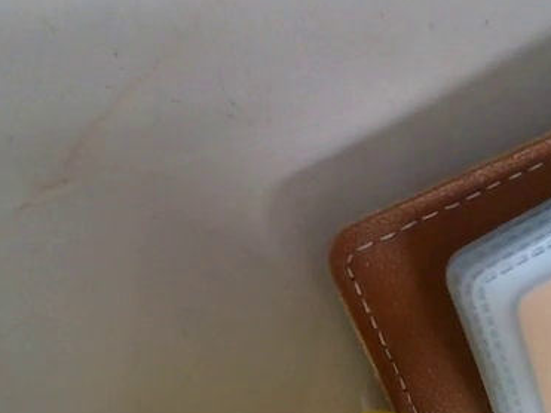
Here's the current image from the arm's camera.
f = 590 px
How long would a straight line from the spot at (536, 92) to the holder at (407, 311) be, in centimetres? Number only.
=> 3.6
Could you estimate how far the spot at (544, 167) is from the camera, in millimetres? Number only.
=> 81
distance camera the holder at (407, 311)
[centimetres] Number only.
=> 8.2
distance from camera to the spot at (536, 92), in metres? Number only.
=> 0.082
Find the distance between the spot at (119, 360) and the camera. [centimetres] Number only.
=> 7.6
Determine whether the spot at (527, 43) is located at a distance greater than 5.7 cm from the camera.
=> Yes
